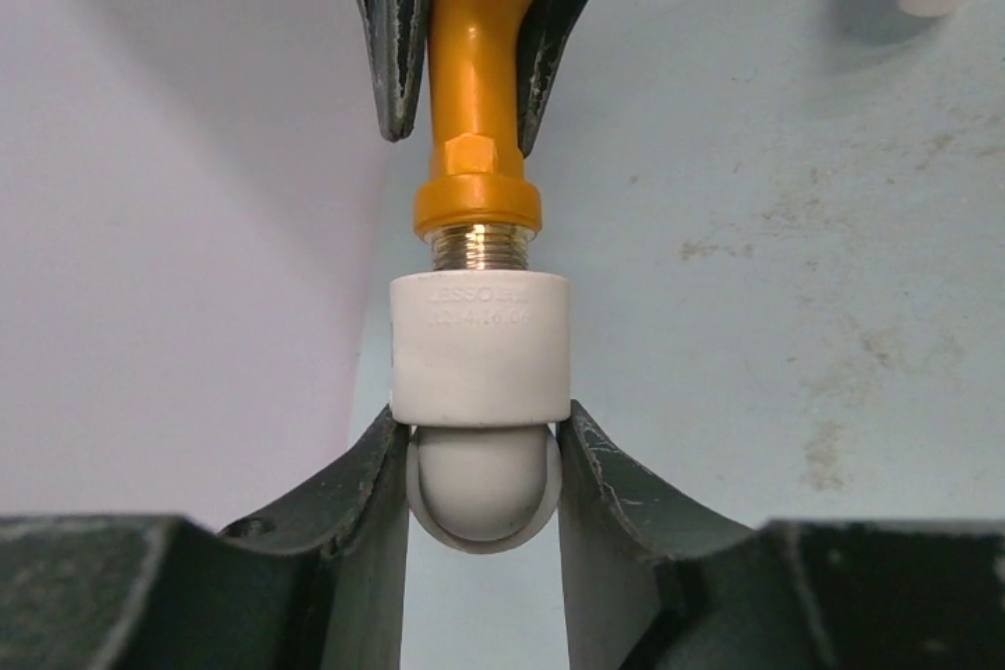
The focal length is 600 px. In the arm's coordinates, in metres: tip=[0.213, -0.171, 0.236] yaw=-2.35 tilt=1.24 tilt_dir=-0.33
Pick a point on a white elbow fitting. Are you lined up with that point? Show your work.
White elbow fitting: pixel (480, 320)
Going straight down, the gripper lands at: (860, 411)
Error right in the image: about 0.032 m, ignoring height (the point only appears left of the landing spot because of the viewpoint)
Error up in the image: about 0.015 m
Image right, in the arm's axes = (cos(yaw), sin(yaw)) = (cos(-2.35), sin(-2.35)) = (-0.703, -0.711)
Image up, in the arm's axes = (-sin(yaw), cos(yaw)) = (0.711, -0.703)
Move = error right * image right + error up * image up = 0.032 * (-0.703, -0.711) + 0.015 * (0.711, -0.703) = (-0.012, -0.033) m
Goal = tip + move = (0.213, -0.171) + (-0.012, -0.033) = (0.201, -0.204) m
Distance to move = sqrt((-0.012)^2 + (-0.033)^2) = 0.035 m
Lined up (within 0.02 m)? 0.035 >= 0.02, so no
